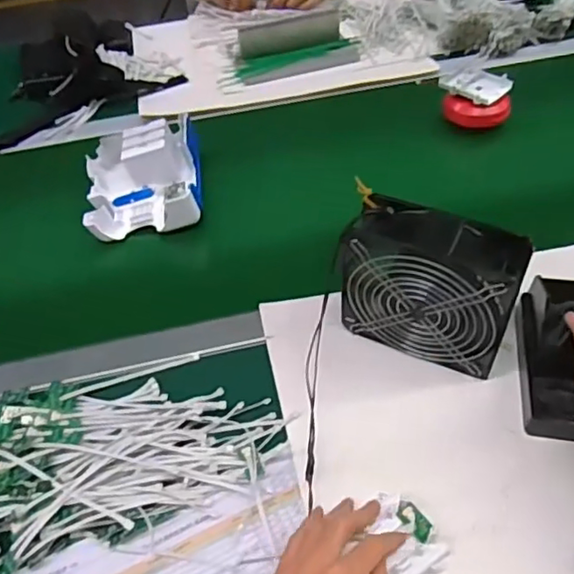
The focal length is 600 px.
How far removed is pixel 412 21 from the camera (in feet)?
3.33

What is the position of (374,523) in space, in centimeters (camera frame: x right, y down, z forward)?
(6.9, 18.7, 47.3)

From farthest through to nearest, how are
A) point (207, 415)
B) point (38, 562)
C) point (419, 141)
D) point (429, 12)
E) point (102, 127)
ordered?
point (429, 12)
point (102, 127)
point (419, 141)
point (207, 415)
point (38, 562)

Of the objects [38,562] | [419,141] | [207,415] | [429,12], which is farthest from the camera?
[429,12]

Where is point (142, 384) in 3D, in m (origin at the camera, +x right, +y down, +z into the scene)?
(-0.141, 0.095, 0.585)

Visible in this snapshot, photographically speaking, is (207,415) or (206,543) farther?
(207,415)

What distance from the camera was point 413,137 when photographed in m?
0.81

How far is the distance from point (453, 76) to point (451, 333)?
446 mm

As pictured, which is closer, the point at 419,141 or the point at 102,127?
the point at 419,141

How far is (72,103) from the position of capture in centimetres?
92.0

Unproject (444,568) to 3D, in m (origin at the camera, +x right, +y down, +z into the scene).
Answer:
(0.121, 0.215, 0.458)

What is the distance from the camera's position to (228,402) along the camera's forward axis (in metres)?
0.56

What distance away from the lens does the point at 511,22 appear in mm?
918

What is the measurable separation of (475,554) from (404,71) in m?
0.73

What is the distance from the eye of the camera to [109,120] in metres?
0.91

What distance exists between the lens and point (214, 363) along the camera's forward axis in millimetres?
594

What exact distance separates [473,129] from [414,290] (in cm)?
38.8

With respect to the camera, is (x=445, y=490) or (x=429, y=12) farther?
(x=429, y=12)

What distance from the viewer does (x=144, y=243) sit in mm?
733

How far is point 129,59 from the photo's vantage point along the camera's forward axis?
983 mm

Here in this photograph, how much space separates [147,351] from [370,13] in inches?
28.33

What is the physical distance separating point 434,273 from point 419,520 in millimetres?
196

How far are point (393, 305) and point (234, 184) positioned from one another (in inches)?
12.51
